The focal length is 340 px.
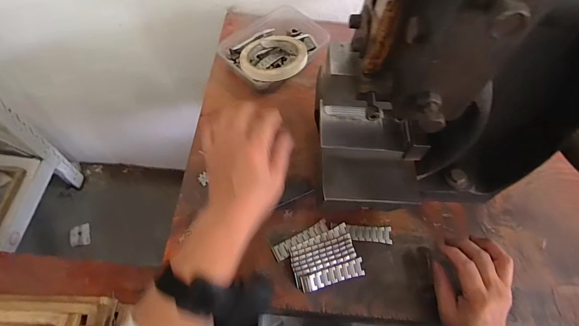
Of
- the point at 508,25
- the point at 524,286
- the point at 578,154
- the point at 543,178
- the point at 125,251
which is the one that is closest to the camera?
the point at 508,25

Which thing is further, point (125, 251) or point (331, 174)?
point (125, 251)

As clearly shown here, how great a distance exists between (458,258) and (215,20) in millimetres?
581

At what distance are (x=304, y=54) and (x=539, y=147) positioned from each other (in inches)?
12.88

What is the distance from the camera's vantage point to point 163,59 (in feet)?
2.297

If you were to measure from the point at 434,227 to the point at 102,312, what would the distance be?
43.3 cm

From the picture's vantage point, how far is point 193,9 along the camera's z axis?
2.060 feet

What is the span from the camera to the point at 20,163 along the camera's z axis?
0.965 metres

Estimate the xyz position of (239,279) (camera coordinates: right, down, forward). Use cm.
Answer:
(-5.0, 11.8, 33.8)

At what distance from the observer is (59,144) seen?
1074 mm

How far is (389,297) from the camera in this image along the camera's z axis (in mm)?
403

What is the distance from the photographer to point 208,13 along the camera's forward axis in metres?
0.640

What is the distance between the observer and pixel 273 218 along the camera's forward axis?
1.446ft

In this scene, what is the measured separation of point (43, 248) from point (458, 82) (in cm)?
125.4

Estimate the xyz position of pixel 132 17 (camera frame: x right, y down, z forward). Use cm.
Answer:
(-29.9, -27.7, 63.9)

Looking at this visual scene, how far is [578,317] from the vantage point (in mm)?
408

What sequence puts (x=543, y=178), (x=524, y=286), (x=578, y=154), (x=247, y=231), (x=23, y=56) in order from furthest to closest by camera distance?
(x=23, y=56)
(x=543, y=178)
(x=524, y=286)
(x=578, y=154)
(x=247, y=231)

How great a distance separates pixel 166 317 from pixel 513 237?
0.433m

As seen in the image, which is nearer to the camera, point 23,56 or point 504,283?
point 504,283

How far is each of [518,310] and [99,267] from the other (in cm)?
65.6

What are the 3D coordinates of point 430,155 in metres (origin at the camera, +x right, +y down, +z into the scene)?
(0.162, -0.009, 0.385)

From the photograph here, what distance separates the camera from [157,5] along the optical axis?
614 millimetres

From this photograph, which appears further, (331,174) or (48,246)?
(48,246)
